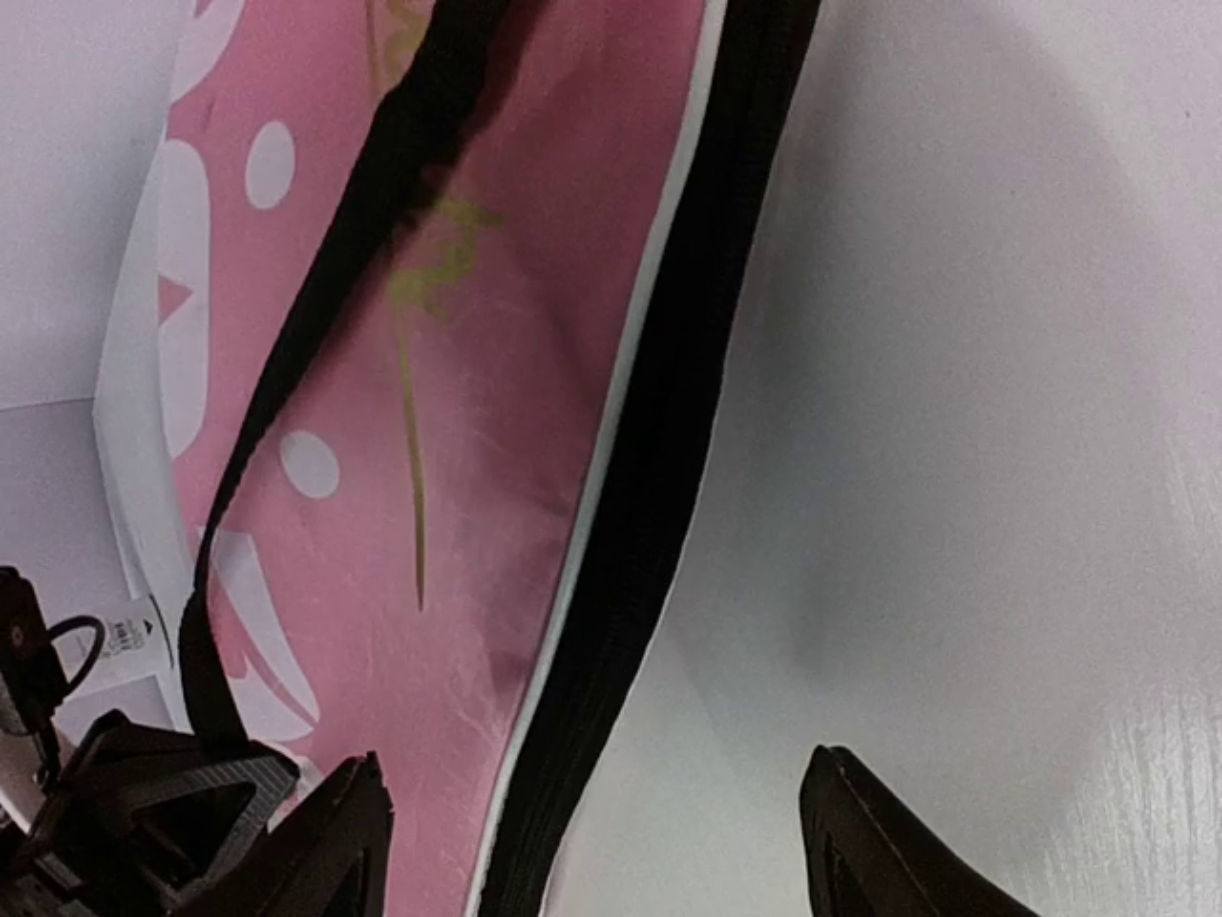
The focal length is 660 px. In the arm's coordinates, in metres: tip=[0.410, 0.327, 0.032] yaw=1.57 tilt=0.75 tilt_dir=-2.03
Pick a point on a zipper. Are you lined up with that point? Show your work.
Zipper: at (655, 469)
Going straight down, the gripper lands at: (711, 703)
Error right in the picture ≈ -0.012 m
Error up in the picture ≈ 0.046 m
Picture right, in the arm's axes = (cos(yaw), sin(yaw)) = (cos(1.57), sin(1.57)) = (0.001, 1.000)
Picture up, in the arm's axes = (-sin(yaw), cos(yaw)) = (-1.000, 0.001)
Move = error right × picture right + error up × picture up = -0.012 × (0.001, 1.000) + 0.046 × (-1.000, 0.001) = (-0.046, -0.012) m
Target = tip + move = (0.410, 0.327) + (-0.046, -0.012) = (0.364, 0.315) m
Length of the move = √((-0.046)² + (-0.012)²) = 0.048 m
Lined up (within 0.02 m)? 0.048 ≥ 0.02, so no
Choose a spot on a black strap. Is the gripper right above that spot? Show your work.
Black strap: at (422, 115)
Going straight down, the gripper lands at: (711, 703)
Error right in the picture ≈ -0.064 m
Error up in the picture ≈ 0.123 m
Picture right, in the arm's axes = (cos(yaw), sin(yaw)) = (cos(1.57), sin(1.57)) = (0.001, 1.000)
Picture up, in the arm's axes = (-sin(yaw), cos(yaw)) = (-1.000, 0.001)
Move = error right × picture right + error up × picture up = -0.064 × (0.001, 1.000) + 0.123 × (-1.000, 0.001) = (-0.123, -0.064) m
Target = tip + move = (0.410, 0.327) + (-0.123, -0.064) = (0.287, 0.263) m
Length of the move = √((-0.123)² + (-0.064)²) = 0.139 m
Lined up (within 0.02 m)? 0.139 ≥ 0.02, so no
